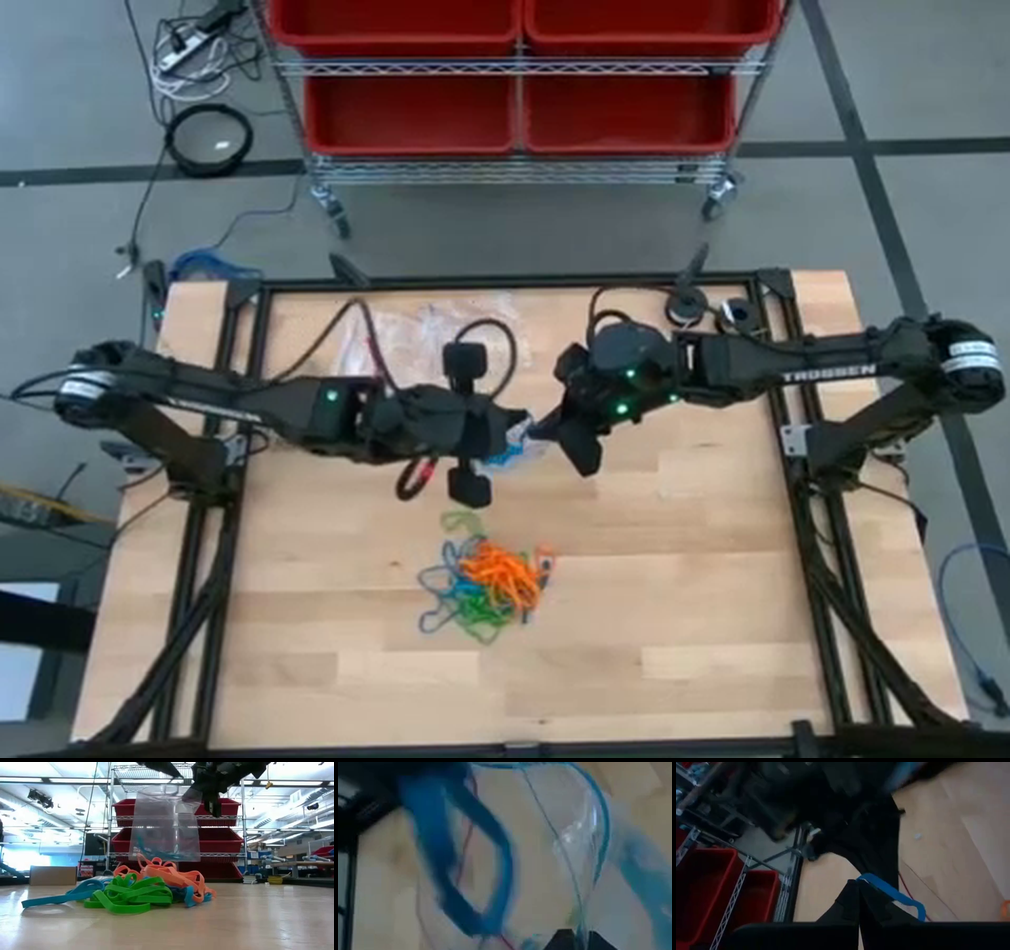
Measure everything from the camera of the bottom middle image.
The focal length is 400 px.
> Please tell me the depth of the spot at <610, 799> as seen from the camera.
The range from the camera to the spot at <610, 799> is 38.2cm.
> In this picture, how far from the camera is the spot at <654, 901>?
Looking through the camera, the spot at <654, 901> is about 30.7cm away.
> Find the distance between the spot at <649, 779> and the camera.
Seen from the camera, the spot at <649, 779> lies at a depth of 36.6cm.
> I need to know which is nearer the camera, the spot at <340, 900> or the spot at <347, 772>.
In this photo, of the spot at <340, 900> and the spot at <347, 772>, the one closer to the camera is the spot at <347, 772>.
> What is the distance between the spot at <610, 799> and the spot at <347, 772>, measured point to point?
Taking depth into account, the spot at <610, 799> and the spot at <347, 772> are 33.1cm apart.
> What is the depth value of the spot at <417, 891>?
The depth at the spot at <417, 891> is 49.3cm.
